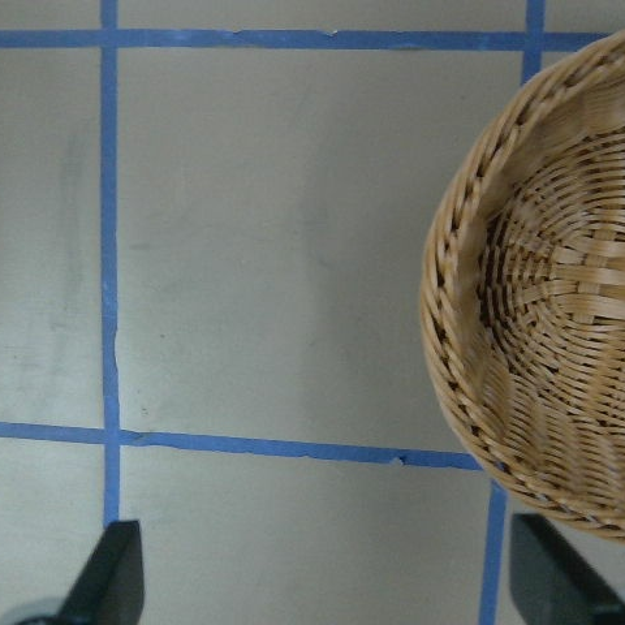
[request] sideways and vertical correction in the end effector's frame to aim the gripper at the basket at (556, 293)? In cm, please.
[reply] right by 14 cm, up by 5 cm
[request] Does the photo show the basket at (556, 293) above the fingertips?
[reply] yes
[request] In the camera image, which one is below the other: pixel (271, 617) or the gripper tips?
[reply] pixel (271, 617)
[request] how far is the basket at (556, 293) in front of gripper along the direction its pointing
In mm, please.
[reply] around 175 mm
